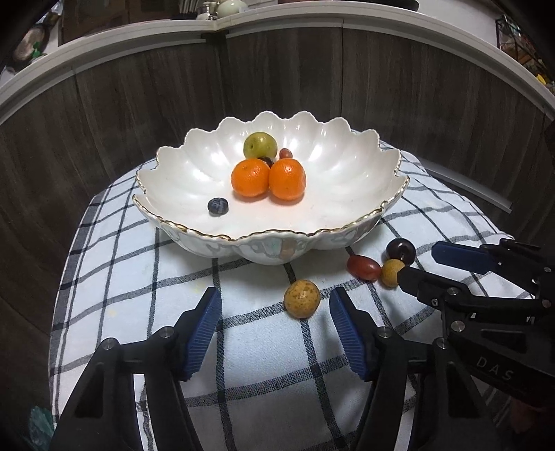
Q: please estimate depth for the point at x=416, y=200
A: Roughly 23.0 cm
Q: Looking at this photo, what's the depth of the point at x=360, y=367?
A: Roughly 6.5 cm
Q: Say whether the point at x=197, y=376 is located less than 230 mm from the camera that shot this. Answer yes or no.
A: Yes
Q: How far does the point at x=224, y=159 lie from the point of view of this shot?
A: Roughly 29.6 cm
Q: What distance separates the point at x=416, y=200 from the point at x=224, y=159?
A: Roughly 27.7 cm
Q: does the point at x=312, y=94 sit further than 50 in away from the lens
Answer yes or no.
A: No
